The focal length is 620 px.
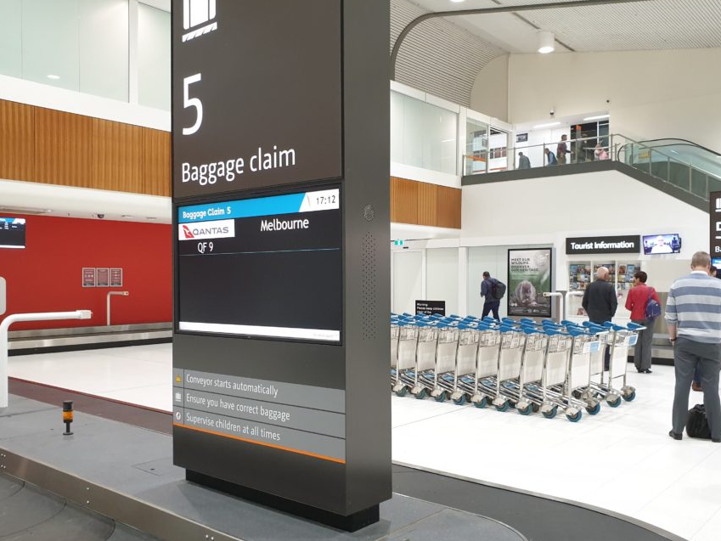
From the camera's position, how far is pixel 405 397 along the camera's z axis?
8237 millimetres

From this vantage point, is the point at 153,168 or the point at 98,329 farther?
the point at 98,329

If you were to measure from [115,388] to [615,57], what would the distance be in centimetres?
1805

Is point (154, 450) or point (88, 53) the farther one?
point (88, 53)

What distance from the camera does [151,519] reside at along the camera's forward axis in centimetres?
310

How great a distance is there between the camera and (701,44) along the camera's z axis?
17.8 metres

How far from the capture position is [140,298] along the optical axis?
51.8 ft

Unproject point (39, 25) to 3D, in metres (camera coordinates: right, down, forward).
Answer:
(-4.94, -3.76, 9.60)

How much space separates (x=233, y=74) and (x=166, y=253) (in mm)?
14264

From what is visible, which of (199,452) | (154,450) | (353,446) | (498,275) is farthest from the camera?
(498,275)

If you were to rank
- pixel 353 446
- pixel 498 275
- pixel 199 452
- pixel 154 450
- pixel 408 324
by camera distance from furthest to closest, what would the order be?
1. pixel 498 275
2. pixel 408 324
3. pixel 154 450
4. pixel 199 452
5. pixel 353 446

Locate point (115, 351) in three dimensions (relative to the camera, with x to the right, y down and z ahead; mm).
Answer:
(-5421, 1783, 13689)

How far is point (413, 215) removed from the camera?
16242 mm

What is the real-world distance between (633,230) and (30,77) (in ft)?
40.3

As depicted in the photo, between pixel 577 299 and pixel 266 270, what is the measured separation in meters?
13.5

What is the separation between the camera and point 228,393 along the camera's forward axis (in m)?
3.19

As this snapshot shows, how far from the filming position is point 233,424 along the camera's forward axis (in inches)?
124

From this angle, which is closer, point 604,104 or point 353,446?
point 353,446

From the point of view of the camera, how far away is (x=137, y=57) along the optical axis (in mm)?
10874

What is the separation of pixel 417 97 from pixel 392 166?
2.47 meters

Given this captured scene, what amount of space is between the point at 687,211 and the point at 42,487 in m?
13.7

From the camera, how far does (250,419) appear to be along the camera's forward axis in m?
3.07

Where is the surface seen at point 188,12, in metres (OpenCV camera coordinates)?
(-0.96, -1.43, 3.47)
